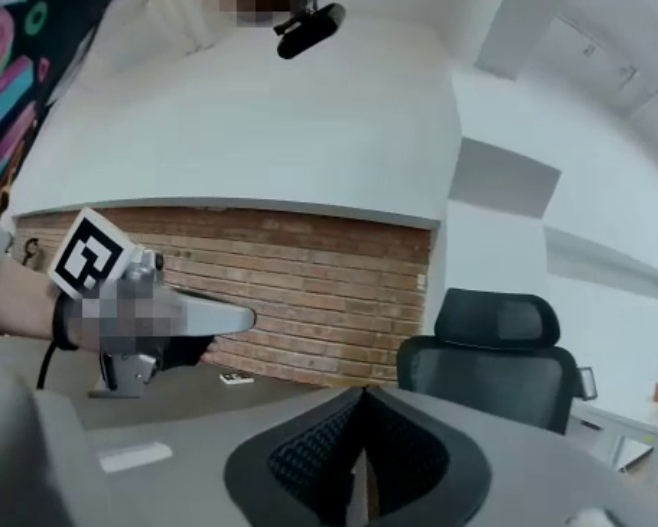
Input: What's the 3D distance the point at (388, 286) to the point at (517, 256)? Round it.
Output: approx 48 cm
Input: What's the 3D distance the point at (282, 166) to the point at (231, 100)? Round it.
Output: approx 64 cm
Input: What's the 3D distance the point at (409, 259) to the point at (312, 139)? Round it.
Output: approx 63 cm
